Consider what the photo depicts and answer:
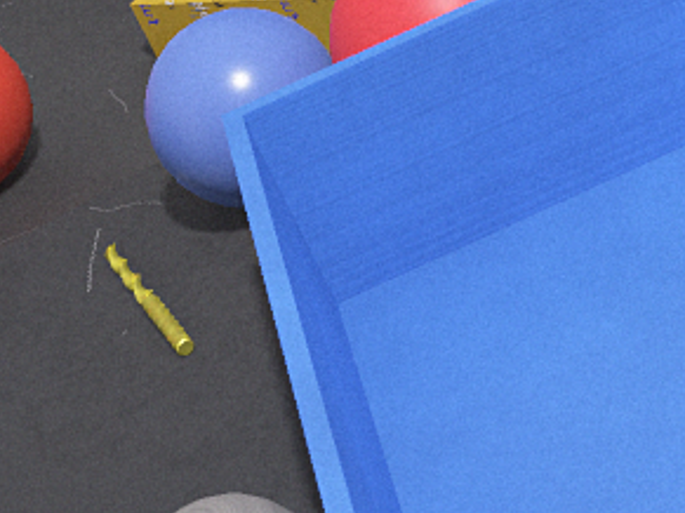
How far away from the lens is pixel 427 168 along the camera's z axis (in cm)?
64.8

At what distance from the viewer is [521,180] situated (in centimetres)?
65.3

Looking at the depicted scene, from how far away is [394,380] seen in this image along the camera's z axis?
622mm

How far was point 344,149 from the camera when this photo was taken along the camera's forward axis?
2.105ft

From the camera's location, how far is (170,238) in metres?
0.74
